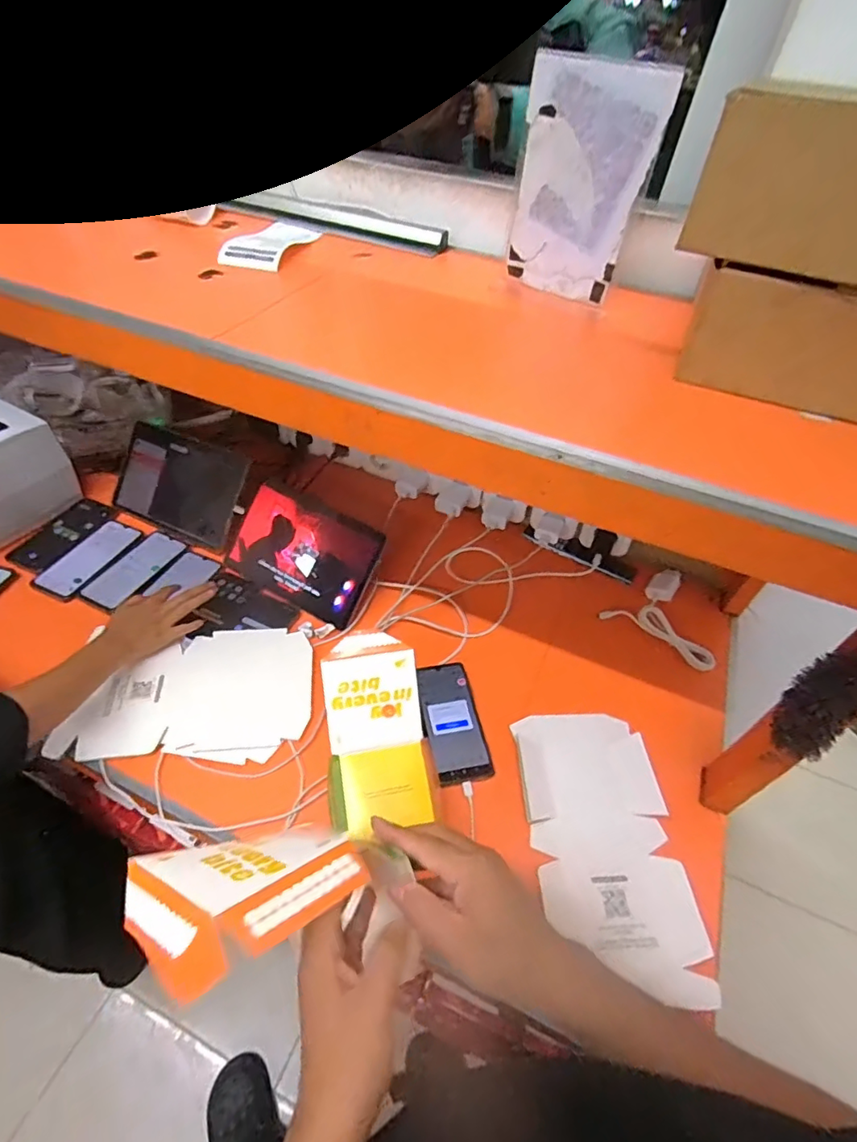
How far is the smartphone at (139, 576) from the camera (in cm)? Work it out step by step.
Edges: (93, 604), (173, 539)
Real size across the view ~ 17.3 cm
Apparent size = sqrt((173 - 93)**2 + (604 - 539)**2) = 103 px
Focal length ~ 530 px
Depth = focal length * real size / apparent size = 530 * 17.3 / 103 = 89.0 cm
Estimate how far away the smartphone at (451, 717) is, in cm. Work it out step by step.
Edges: (434, 666), (468, 781)
Real size across the view ~ 16.5 cm
Apparent size = sqrt((468 - 434)**2 + (781 - 666)**2) = 120 px
Depth = focal length * real size / apparent size = 530 * 16.5 / 120 = 72.9 cm
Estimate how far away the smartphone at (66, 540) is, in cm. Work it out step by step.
Edges: (19, 567), (102, 504)
Real size across the view ~ 18.6 cm
Apparent size = sqrt((102 - 19)**2 + (567 - 504)**2) = 104 px
Depth = focal length * real size / apparent size = 530 * 18.6 / 104 = 94.8 cm
